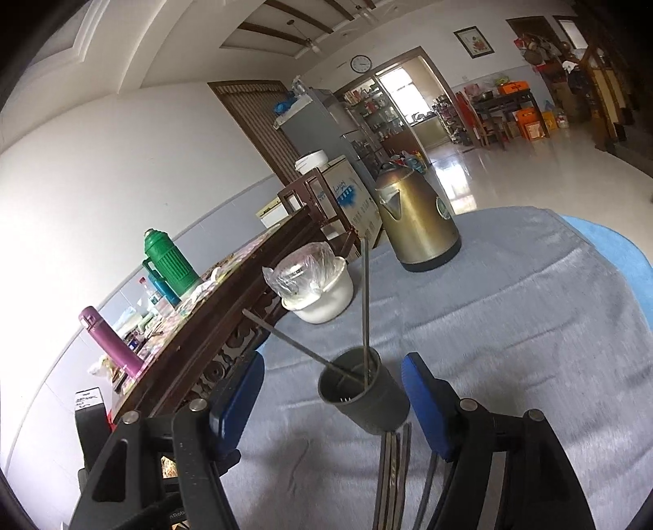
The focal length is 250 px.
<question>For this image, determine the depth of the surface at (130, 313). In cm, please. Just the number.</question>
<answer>104.4</answer>
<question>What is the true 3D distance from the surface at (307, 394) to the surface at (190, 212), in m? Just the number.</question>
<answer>1.719</answer>
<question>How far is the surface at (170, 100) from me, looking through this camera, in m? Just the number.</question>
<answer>1.485</answer>
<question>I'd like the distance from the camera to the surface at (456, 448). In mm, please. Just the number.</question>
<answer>65</answer>
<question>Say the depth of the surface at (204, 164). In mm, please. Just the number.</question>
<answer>1748</answer>
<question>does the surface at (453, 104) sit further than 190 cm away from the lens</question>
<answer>Yes.</answer>
